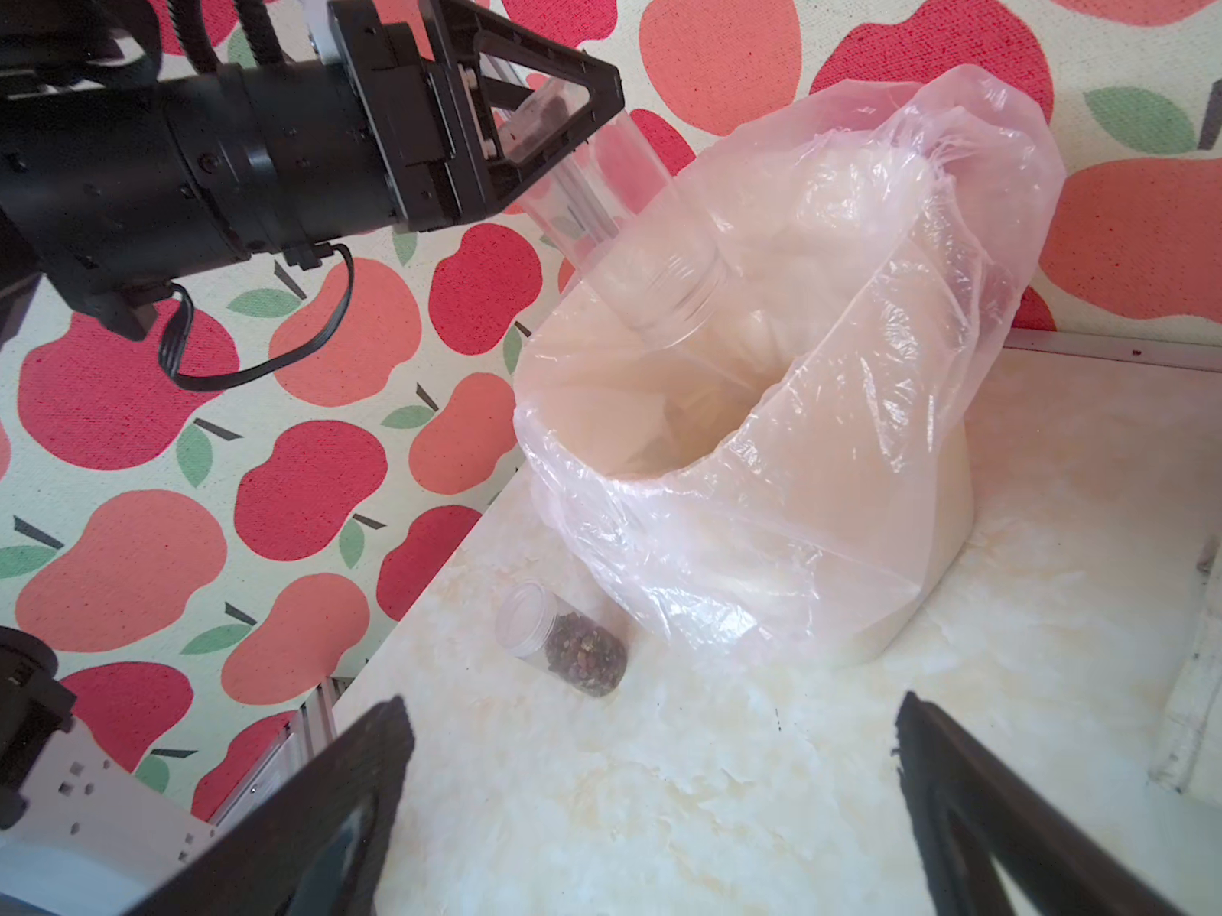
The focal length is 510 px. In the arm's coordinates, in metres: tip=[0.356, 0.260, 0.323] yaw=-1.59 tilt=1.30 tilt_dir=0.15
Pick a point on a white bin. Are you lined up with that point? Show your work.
White bin: pixel (929, 490)
Spot straight below the gripper: (941, 914)
Offset right in the picture ≈ 0.065 m, ignoring height (the point only appears left of the landing spot because of the viewpoint)
Offset up in the picture ≈ 0.089 m
Picture right, in the arm's axes = (cos(yaw), sin(yaw)) = (cos(-1.59), sin(-1.59)) = (-0.019, -1.000)
Picture up, in the arm's axes = (-sin(yaw), cos(yaw)) = (1.000, -0.019)
Move = offset right * picture right + offset up * picture up = 0.065 * (-0.019, -1.000) + 0.089 * (1.000, -0.019) = (0.088, -0.067) m
Goal = tip + move = (0.356, 0.260) + (0.088, -0.067) = (0.444, 0.193) m
Length of the move = sqrt(0.088^2 + (-0.067)^2) = 0.111 m
Lined up (within 0.02 m)? 0.111 >= 0.02, so no
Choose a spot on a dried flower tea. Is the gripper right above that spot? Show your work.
Dried flower tea: pixel (586, 655)
Spot straight below the gripper: (941, 914)
Offset right in the picture ≈ -0.219 m
Offset up in the picture ≈ 0.162 m
Picture right, in the arm's axes = (cos(yaw), sin(yaw)) = (cos(-1.59), sin(-1.59)) = (-0.019, -1.000)
Picture up, in the arm's axes = (-sin(yaw), cos(yaw)) = (1.000, -0.019)
Move = offset right * picture right + offset up * picture up = -0.219 * (-0.019, -1.000) + 0.162 * (1.000, -0.019) = (0.166, 0.216) m
Goal = tip + move = (0.356, 0.260) + (0.166, 0.216) = (0.522, 0.476) m
Length of the move = sqrt(0.166^2 + 0.216^2) = 0.272 m
Lined up (within 0.02 m)? 0.272 >= 0.02, so no
